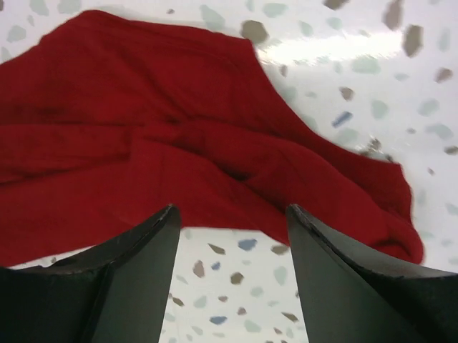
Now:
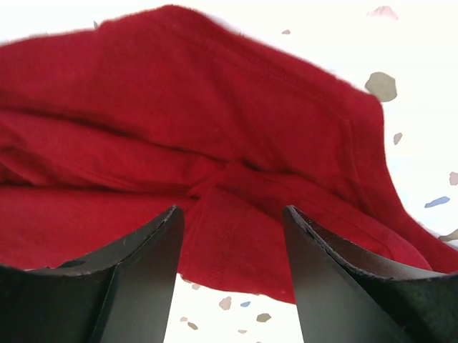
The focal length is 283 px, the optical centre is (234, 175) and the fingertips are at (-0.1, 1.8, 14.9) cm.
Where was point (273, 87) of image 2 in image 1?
[170, 53]
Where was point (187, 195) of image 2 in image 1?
[126, 159]
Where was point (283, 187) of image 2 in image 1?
[200, 131]
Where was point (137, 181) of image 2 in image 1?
[87, 157]
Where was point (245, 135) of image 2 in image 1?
[160, 96]
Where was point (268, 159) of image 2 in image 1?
[185, 113]
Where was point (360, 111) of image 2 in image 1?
[237, 54]
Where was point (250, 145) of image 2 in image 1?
[168, 105]
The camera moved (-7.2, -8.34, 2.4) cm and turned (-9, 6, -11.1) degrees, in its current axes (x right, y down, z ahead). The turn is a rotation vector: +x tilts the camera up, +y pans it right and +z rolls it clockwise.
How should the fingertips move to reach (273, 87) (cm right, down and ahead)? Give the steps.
Match in image 1: (170, 53)
Lens distortion: small
Corrected for the turn = (170, 53) rotated by (9, -6, 11.1) degrees = (163, -23)
Parallax in x = 163 - 273 = -110 px
Pixels from centre = 163 - 234 = -71 px
Depth = (focal length * move right - pixels from centre * move ahead) / parallax = (283 * (-7.2) - (-71) * 2.4) / (-110) = (-2037.6 - (-170.4)) / (-110) = -1867.2 / (-110) = 17.0 cm
Right of the camera = (x - centre x) * depth / focal length = (273 - 234) * 17.0 / 283 = 2.3 cm
Down from the camera = (y - centre y) * depth / focal length = (87 - 175) * 17.0 / 283 = -5.3 cm
Offset = (right, down, depth) - fingertips = (2.3, -5.3, 17.0) - (-0.1, 1.8, 14.9) = (2.4, -7.1, 2.1) cm
If I closed now, would that point be between the fingertips? no
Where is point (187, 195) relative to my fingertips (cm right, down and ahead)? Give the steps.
Match in image 1: (126, 159)
Lens distortion: small
Corrected for the turn = (126, 159) rotated by (9, -6, 11.1) degrees = (97, 87)
Parallax in y = 87 - 195 = -108 px
Pixels from centre = 87 - 175 = -88 px
Depth = (focal length * move down - pixels from centre * move ahead) / parallax = (283 * (-8.34) - (-88) * 2.4) / (-108) = (-2360.22 - (-211.2)) / (-108) = -2149.02 / (-108) = 19.9 cm
Right of the camera = (x - centre x) * depth / focal length = (187 - 234) * 19.9 / 283 = -3.3 cm
Down from the camera = (y - centre y) * depth / focal length = (195 - 175) * 19.9 / 283 = 1.4 cm
Offset = (right, down, depth) - fingertips = (-3.3, 1.4, 19.9) - (-0.1, 1.8, 14.9) = (-3.2, -0.4, 5.0) cm
If I closed now, would that point be between the fingertips? no
